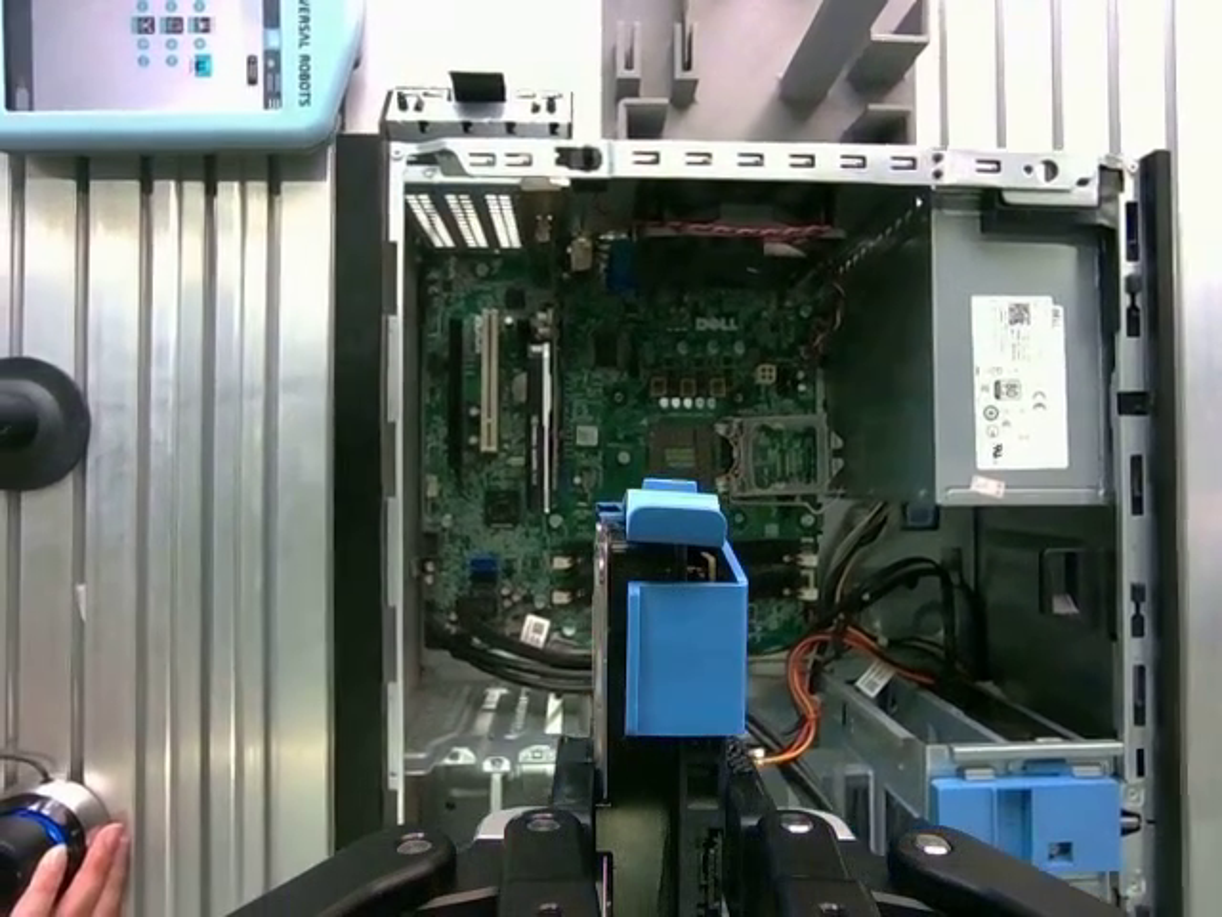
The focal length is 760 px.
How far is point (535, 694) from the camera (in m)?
0.432
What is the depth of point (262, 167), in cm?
48.2
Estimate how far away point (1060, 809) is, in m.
0.320
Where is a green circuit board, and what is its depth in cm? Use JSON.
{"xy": [701, 405], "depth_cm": 46.4}
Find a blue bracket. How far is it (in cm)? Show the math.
Pixel: (684, 679)
Edges: (627, 608), (745, 608)
Size in pixels = 745 - 627 = 118 px
Real size ≈ 2.0 cm
Distance from the camera = focal length * real size / size in pixels = 760 * 2.0 / 118 = 12.9 cm
